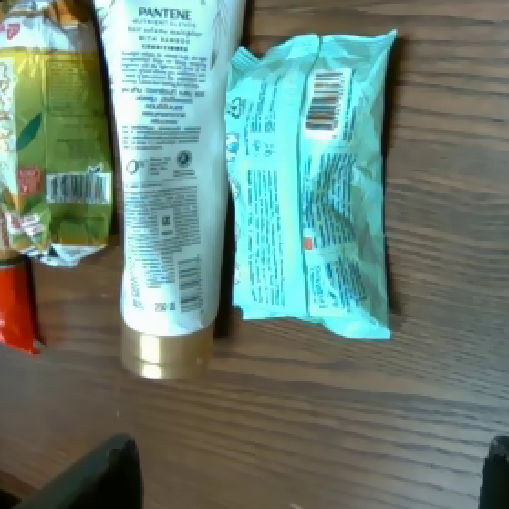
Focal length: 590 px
Question: Tell me if the teal packet at pixel (303, 114) is wider than 3.2 centimeters.
Answer: Yes.

Question: Let me know the length of the teal packet at pixel (303, 114).
Answer: 12.0 centimeters.

Question: Estimate depth: the teal packet at pixel (303, 114).
Answer: 23.6 centimeters.

Question: How far does the gold cap at pixel (161, 356) lie from the point of view of this shot?
Answer: 28.9 centimeters.

